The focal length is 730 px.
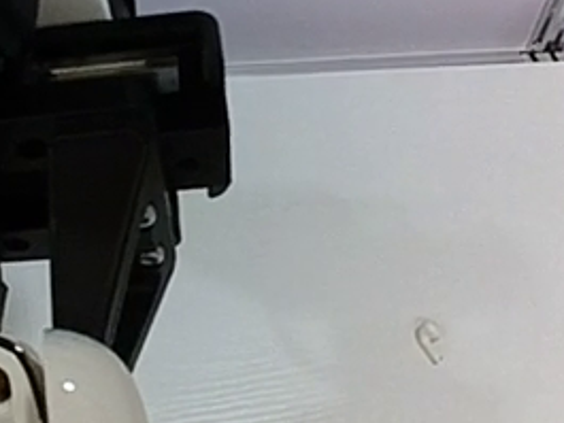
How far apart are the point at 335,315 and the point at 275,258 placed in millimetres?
64

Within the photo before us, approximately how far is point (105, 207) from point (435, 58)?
2.255ft

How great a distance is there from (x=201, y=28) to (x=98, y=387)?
85 mm

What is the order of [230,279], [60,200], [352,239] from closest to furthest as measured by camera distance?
[60,200]
[230,279]
[352,239]

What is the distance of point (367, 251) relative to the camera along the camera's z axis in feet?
1.85

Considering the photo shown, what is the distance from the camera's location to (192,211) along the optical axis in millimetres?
563

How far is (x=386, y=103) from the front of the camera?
0.67 meters

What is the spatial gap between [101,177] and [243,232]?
0.42 meters

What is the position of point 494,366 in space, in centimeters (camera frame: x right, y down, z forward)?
(15.9, 11.6, 51.9)

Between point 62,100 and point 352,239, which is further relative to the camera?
point 352,239

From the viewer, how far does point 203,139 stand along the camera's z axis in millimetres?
165

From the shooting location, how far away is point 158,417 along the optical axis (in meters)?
0.46

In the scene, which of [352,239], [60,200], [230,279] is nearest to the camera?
[60,200]

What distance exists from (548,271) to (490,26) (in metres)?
0.33

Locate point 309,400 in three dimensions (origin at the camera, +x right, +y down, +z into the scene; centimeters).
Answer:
(2.1, 12.8, 48.3)

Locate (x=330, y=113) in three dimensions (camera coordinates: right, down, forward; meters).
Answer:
(0.045, -0.087, 0.652)

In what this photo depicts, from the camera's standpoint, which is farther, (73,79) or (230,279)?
(230,279)

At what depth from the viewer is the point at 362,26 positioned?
2.428 ft

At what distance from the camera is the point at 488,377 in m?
0.51

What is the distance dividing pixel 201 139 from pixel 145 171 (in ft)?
0.09

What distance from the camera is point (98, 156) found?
14.1cm

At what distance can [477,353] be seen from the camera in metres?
0.52
